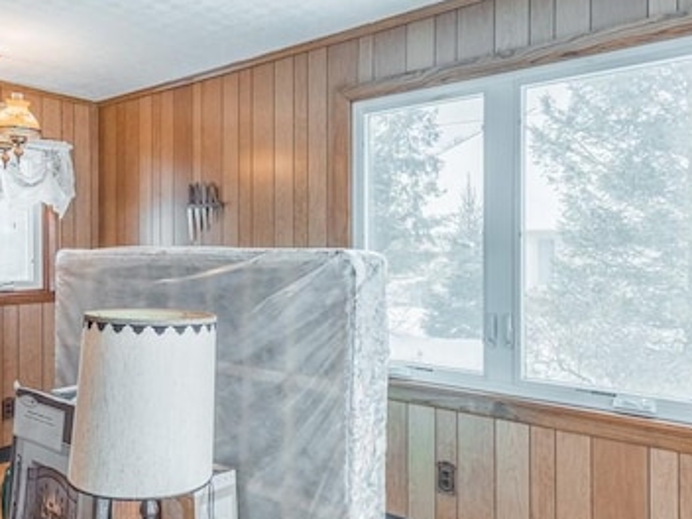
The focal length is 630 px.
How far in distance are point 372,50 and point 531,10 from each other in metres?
0.76

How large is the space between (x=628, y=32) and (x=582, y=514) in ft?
5.83

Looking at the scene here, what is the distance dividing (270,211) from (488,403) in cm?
153

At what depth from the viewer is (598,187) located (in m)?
2.42

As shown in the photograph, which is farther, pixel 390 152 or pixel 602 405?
pixel 390 152

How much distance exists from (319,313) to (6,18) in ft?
6.83

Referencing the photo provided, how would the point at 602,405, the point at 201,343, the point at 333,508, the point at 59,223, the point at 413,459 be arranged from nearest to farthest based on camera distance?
the point at 201,343 → the point at 333,508 → the point at 602,405 → the point at 413,459 → the point at 59,223

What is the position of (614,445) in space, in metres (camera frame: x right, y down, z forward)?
(0.97, 0.68, 2.38)

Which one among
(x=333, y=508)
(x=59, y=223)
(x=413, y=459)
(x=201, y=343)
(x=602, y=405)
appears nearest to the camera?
(x=201, y=343)

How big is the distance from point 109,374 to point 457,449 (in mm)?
1692

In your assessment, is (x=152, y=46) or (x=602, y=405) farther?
(x=152, y=46)

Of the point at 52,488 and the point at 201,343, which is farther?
the point at 52,488

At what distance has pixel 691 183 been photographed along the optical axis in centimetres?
225

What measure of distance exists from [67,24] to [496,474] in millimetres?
2787

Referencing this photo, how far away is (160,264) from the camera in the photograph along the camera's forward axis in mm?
2482

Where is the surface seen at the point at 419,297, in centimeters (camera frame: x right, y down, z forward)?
(32, 17, 289)

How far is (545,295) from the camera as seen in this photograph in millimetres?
2544

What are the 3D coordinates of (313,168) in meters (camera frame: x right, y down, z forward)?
(-0.18, -0.47, 3.22)

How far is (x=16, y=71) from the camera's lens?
140 inches

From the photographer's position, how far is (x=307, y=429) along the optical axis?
82.1 inches

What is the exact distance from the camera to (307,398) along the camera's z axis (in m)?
2.08

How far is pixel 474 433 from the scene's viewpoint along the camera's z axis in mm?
2684

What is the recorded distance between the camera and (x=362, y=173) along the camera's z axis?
3.07m
